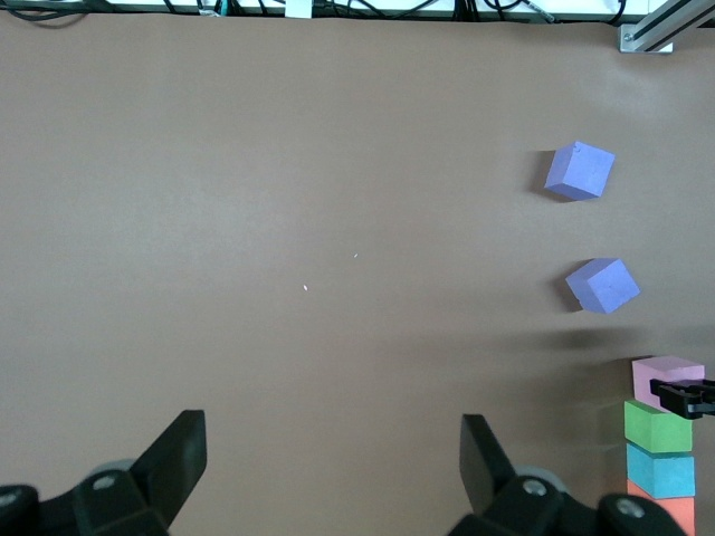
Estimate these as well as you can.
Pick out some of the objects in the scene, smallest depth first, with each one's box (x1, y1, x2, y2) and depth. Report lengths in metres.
purple cube: [545, 141, 616, 201]; 0.598 m
purple cube: [566, 258, 640, 314]; 0.607 m
green cube: [625, 400, 693, 453]; 0.618 m
light blue cube: [627, 442, 696, 499]; 0.621 m
orange cube: [627, 480, 695, 536]; 0.625 m

